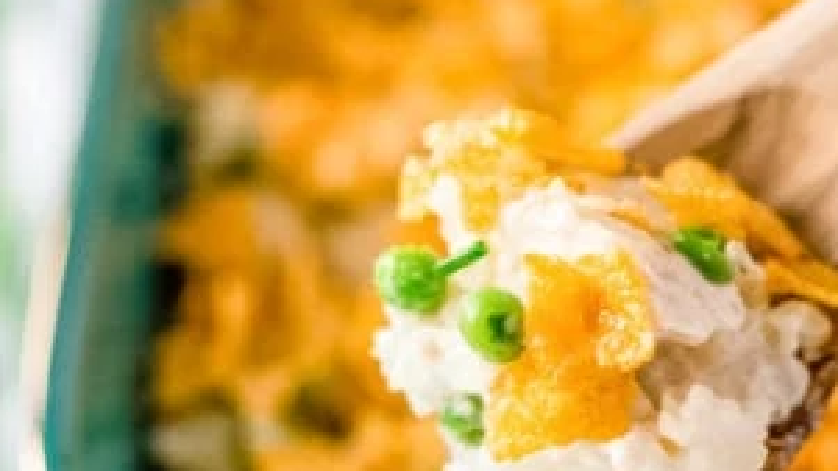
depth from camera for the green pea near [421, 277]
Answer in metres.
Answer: 0.479m.
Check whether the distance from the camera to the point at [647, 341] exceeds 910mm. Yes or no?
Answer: No.
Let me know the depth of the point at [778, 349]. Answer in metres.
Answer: 0.494m.
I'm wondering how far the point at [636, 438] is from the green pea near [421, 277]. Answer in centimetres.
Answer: 3.3cm.
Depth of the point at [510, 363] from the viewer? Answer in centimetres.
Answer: 47.0cm.
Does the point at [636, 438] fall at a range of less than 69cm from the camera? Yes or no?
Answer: Yes.
